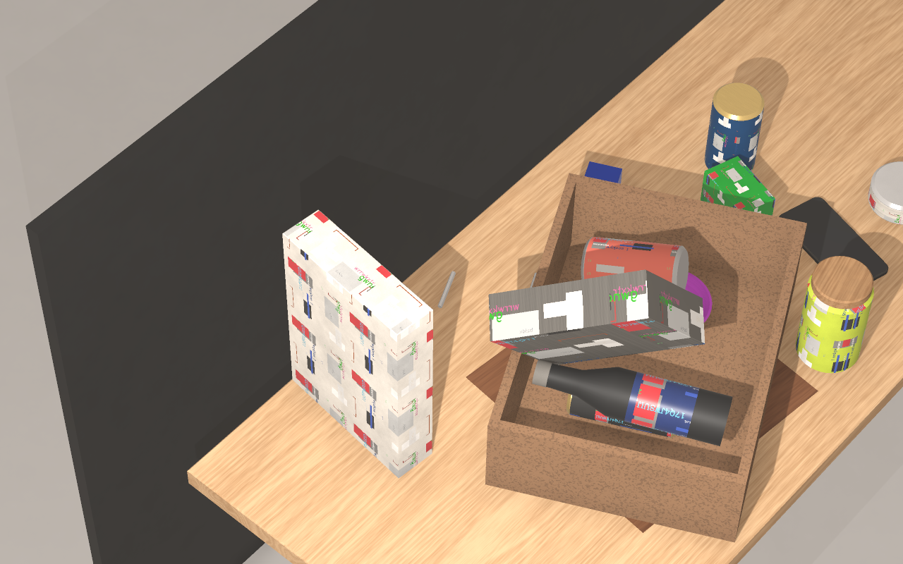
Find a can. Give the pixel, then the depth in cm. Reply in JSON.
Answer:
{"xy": [634, 259], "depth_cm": 290.3}

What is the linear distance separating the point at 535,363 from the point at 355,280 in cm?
36.1

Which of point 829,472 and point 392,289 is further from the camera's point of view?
point 829,472

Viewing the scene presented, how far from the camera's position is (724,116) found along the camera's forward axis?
3.016 metres

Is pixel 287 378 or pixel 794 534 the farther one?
pixel 794 534

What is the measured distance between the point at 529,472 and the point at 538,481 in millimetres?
17

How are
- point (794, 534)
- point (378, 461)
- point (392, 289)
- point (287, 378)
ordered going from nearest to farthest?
point (392, 289), point (378, 461), point (287, 378), point (794, 534)

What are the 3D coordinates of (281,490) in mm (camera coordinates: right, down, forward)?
(-201, 246, 2792)

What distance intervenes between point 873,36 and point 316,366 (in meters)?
0.979

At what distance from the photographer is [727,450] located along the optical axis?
2.832m

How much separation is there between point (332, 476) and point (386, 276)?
0.978 feet

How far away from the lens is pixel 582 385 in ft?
9.088

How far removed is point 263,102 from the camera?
288.4 cm

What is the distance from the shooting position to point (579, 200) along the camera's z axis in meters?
2.966

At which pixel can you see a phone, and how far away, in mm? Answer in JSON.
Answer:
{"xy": [833, 236], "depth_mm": 3036}

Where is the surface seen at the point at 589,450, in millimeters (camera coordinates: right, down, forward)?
(157, 191, 2690)

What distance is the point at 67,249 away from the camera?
8.923 feet

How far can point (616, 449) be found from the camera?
2.688m

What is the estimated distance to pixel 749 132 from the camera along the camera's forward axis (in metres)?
3.034
